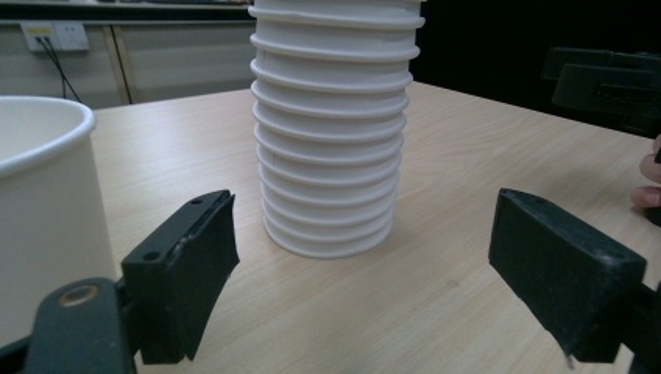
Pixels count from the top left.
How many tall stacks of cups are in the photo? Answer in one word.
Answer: One
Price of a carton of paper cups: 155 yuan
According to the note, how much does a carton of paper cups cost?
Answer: A carton of paper cups costs 155 yuan.
Need the camera-distance difference: the point at 309,223 minus the point at 80,189.
Answer: 2.7 inches
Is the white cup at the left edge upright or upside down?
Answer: It is upright, with its open rim at the top.
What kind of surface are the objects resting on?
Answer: They are resting on a light wood-look tabletop.
Distance of the point at 268,206 relative to the single cup at 42,211?
Answer: 4.4 inches
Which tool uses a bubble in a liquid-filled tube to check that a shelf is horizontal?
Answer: A spirit level
What's the camera depth reading for the single cup at 42,211?
Answer: 4.1 inches
How far is the point at 309,223 located from the point at 80,189?
Answer: 4.1 inches
